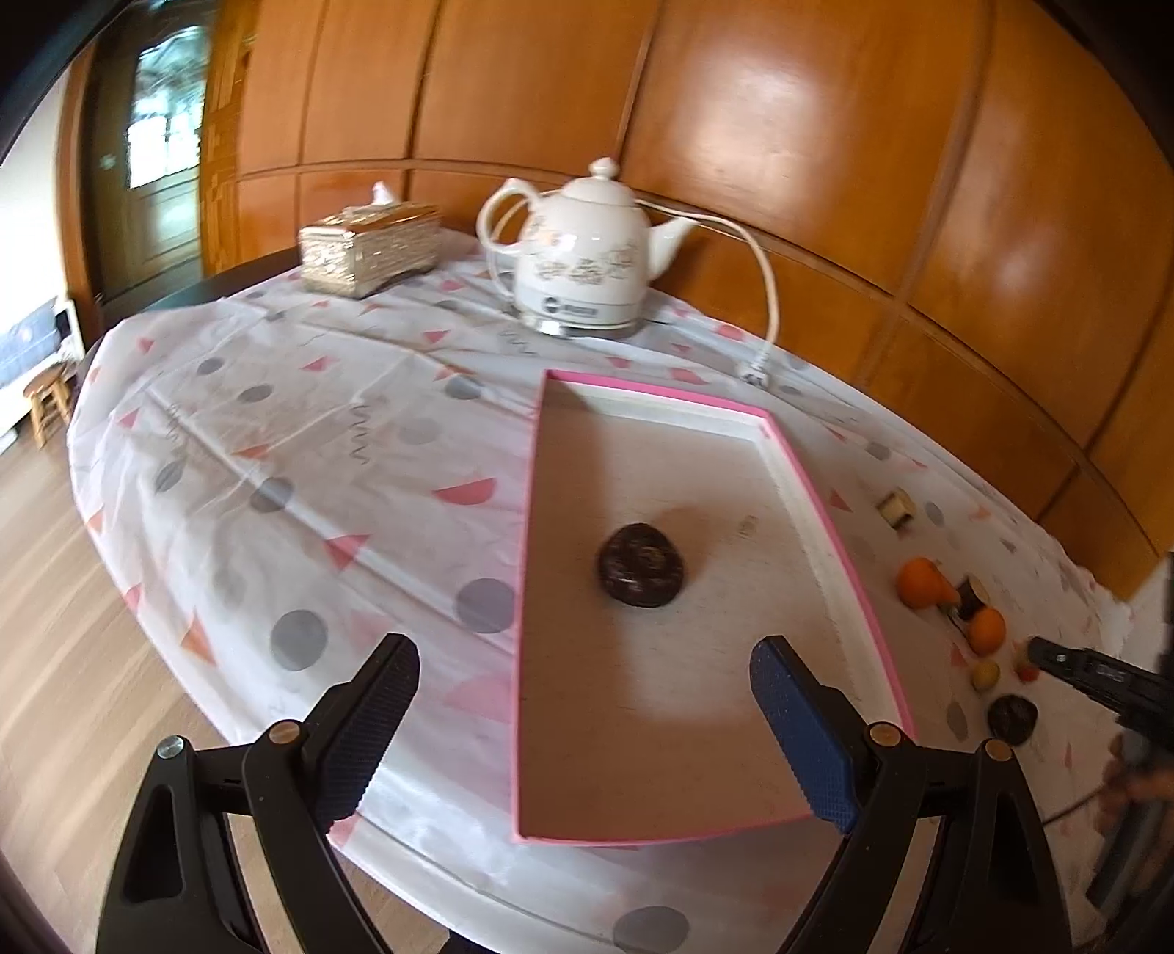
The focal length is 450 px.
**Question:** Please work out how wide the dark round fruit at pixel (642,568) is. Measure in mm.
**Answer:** ~43 mm.

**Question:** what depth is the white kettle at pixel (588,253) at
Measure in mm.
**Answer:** ~392 mm.

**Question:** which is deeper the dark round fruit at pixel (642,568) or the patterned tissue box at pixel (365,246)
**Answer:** The patterned tissue box.

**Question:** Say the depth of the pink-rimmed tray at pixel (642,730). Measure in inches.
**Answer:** ~6.9 in.

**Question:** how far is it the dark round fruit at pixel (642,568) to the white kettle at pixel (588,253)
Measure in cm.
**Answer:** ~33.3 cm.

